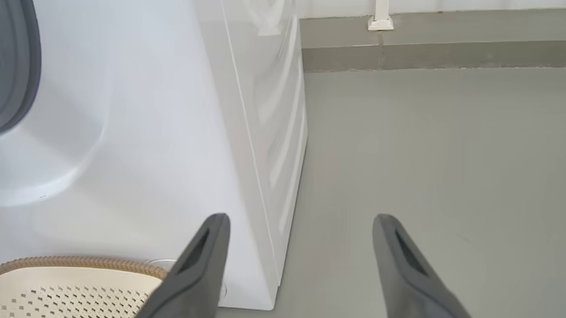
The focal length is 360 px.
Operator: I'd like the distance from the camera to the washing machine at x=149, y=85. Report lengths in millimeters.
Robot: 288mm
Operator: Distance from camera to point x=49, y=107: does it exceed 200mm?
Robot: yep
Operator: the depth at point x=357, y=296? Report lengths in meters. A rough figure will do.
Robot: 0.52m
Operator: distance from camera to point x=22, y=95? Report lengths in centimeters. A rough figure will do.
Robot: 34cm
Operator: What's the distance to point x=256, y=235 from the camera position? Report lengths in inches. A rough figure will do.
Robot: 16in
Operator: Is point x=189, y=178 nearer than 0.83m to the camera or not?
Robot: yep
